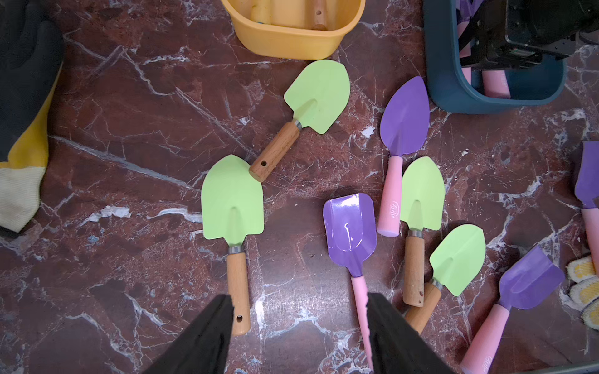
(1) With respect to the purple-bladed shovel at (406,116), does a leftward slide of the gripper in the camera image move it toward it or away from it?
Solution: Away from it.
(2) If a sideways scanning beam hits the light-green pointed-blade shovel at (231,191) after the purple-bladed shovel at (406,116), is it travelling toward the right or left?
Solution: Left.
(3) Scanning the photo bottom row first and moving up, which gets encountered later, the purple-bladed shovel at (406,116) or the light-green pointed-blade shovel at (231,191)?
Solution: The purple-bladed shovel.
